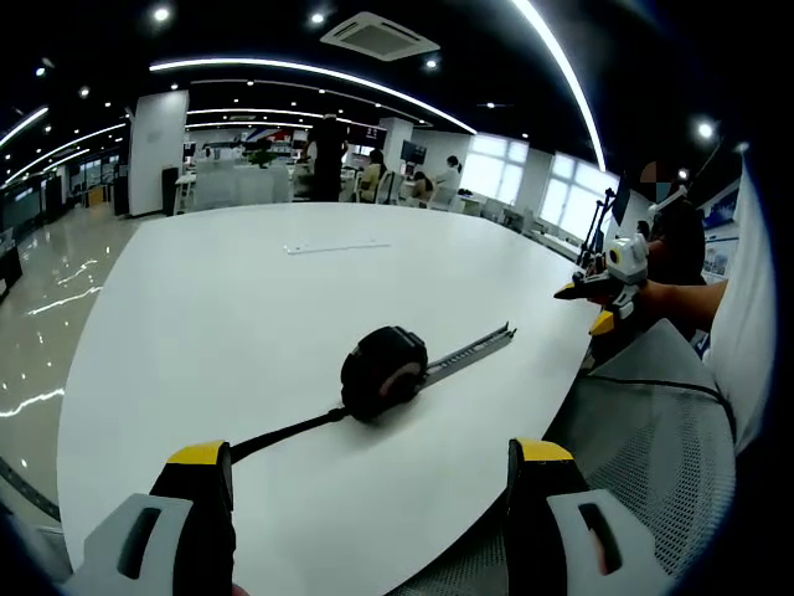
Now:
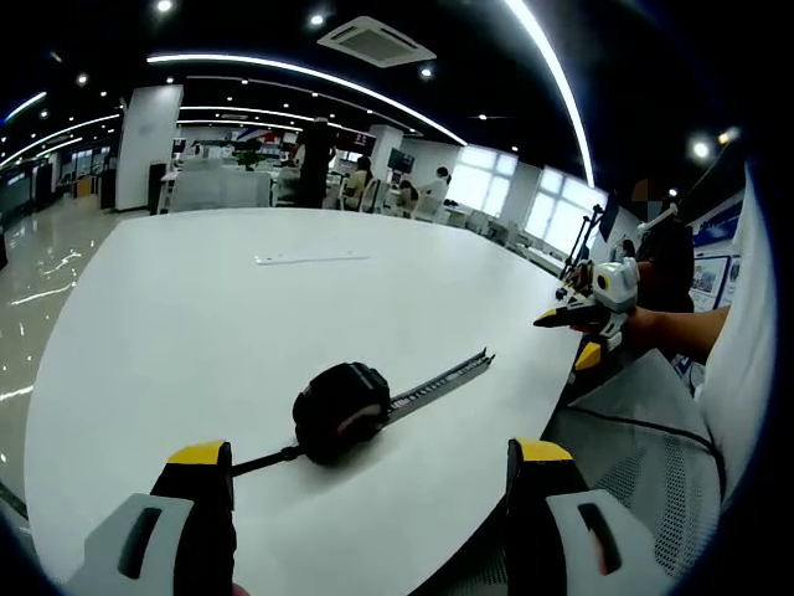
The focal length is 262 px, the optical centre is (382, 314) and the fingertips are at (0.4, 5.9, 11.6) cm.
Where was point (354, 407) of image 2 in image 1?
[397, 364]
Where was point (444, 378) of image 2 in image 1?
[472, 348]
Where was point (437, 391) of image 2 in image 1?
[466, 360]
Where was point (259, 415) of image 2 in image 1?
[296, 392]
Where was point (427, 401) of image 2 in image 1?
[457, 368]
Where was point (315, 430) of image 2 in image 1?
[361, 389]
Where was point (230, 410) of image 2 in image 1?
[265, 392]
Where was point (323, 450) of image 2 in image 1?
[367, 409]
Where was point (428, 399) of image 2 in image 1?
[458, 366]
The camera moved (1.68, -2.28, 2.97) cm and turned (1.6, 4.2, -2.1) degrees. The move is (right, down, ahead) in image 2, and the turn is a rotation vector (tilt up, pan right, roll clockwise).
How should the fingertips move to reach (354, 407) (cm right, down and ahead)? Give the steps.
In image 1: (397, 364)
Lens distortion: too large to triangulate
Depth ≈ 18.9 cm
Right of the camera ≈ -2.2 cm
Down from the camera ≈ 7.0 cm
Offset = (right, down, depth) - fingertips = (-2.2, 7.0, 18.9) - (0.4, 5.9, 11.6) = (-2.6, 1.1, 7.3) cm
Between the fingers? no
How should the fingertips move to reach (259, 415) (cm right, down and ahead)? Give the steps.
In image 1: (296, 392)
Lens distortion: too large to triangulate
Depth ≈ 23.3 cm
Right of the camera ≈ -12.6 cm
Down from the camera ≈ 10.3 cm
Offset = (right, down, depth) - fingertips = (-12.6, 10.3, 23.3) - (0.4, 5.9, 11.6) = (-13.0, 4.4, 11.7) cm
Between the fingers? no
